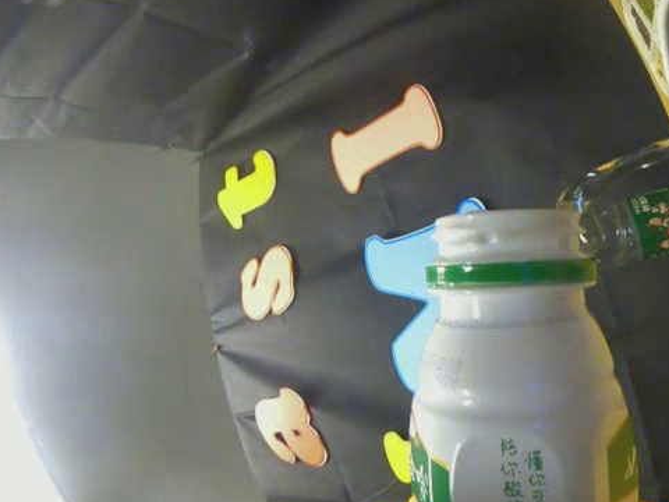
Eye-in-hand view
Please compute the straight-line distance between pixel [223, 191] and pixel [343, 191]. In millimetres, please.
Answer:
457 mm
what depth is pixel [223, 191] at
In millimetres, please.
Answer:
1312 mm
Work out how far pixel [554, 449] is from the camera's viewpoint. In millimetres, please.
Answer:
71 mm
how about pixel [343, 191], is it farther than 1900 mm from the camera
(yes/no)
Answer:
no
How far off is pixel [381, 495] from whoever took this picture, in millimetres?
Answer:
921 mm
